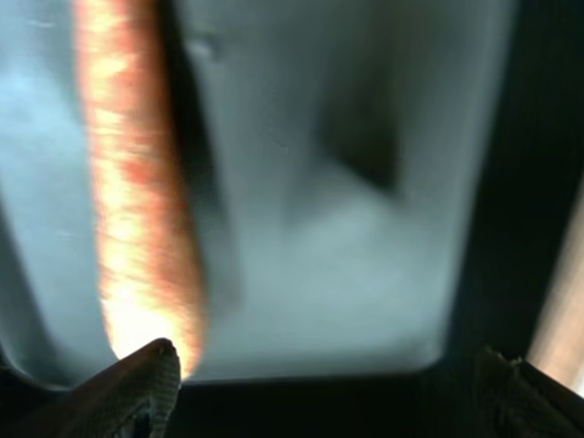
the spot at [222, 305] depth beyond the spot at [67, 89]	3 centimeters
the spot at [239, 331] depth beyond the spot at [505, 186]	2 centimeters
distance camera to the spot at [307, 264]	14 centimeters
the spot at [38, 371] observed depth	16 centimeters
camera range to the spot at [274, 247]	14 centimeters
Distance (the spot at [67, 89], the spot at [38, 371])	11 centimeters
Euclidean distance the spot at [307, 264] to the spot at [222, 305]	4 centimeters
